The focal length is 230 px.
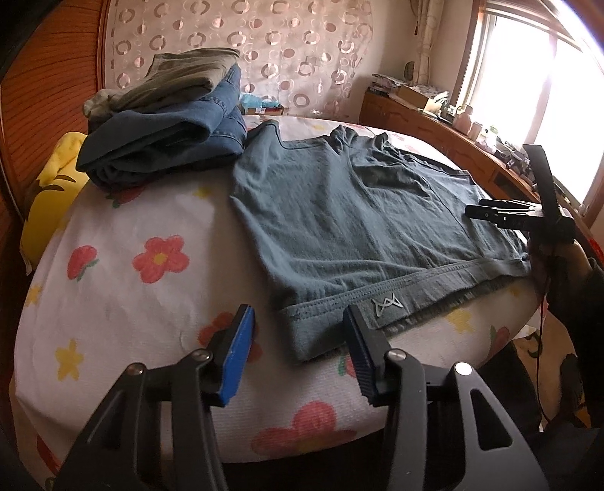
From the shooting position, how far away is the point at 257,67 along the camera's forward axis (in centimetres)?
146.5

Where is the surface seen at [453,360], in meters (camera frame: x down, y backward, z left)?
(0.074, -0.120, -0.104)

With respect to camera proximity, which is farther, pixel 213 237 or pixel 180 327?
pixel 213 237

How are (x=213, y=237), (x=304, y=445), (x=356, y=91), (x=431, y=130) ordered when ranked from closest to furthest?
(x=304, y=445) < (x=213, y=237) < (x=431, y=130) < (x=356, y=91)

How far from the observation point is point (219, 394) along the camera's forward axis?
58 millimetres

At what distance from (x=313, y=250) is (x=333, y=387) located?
96mm

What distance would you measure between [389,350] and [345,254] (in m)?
0.102

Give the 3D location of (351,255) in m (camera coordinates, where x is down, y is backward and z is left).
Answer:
(0.003, -0.170, -0.038)

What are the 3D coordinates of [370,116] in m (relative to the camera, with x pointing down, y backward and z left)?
(-1.298, -1.896, -0.672)

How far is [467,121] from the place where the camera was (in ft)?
3.852

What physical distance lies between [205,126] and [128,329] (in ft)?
0.527

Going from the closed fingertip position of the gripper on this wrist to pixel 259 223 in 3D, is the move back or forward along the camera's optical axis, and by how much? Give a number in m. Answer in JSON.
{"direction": "forward", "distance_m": 0.047}

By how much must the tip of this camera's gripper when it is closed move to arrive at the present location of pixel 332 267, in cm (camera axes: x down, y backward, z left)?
(-2.4, -2.1, -2.2)

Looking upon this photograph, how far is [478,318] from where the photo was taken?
0.146 meters

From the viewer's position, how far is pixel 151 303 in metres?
0.119

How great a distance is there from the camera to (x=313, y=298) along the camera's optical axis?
124mm

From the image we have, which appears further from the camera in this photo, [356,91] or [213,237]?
[356,91]

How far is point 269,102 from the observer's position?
1.673 m

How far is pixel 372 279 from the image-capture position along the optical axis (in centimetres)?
14.8

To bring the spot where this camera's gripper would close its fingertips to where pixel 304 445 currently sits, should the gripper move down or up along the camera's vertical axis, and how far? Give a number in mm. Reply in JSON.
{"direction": "down", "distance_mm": 58}

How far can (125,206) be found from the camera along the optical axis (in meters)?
0.172

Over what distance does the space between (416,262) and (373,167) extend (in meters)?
0.140

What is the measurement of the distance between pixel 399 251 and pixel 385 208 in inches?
2.45

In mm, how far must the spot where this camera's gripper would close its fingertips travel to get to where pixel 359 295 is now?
37

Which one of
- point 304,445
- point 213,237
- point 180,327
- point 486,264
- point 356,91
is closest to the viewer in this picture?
point 304,445

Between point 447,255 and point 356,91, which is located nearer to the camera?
point 447,255

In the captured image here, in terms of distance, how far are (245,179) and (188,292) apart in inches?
4.71
